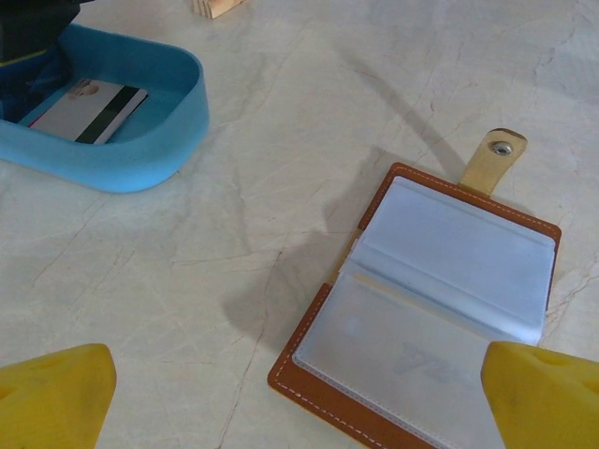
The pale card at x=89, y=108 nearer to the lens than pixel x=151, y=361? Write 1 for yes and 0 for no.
0
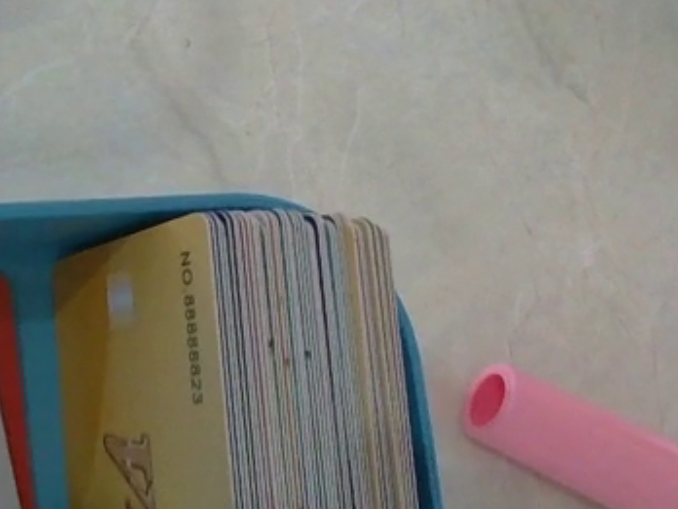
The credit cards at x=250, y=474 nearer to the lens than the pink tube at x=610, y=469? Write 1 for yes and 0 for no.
1
